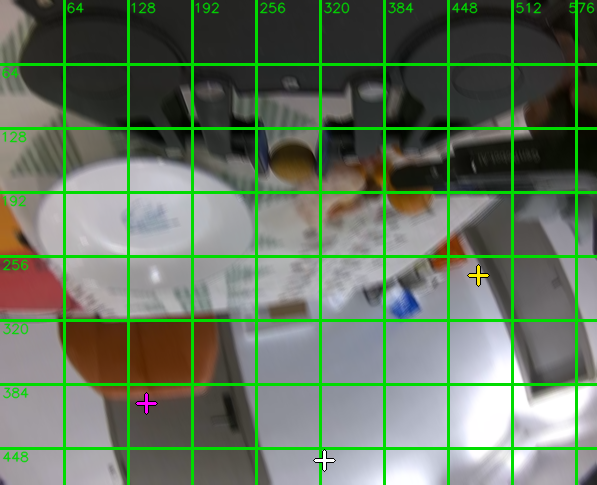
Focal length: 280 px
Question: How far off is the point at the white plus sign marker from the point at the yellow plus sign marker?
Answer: 2215 mm

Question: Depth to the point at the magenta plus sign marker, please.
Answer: 1235 mm

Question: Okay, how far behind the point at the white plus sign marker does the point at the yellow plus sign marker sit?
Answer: 1035 mm

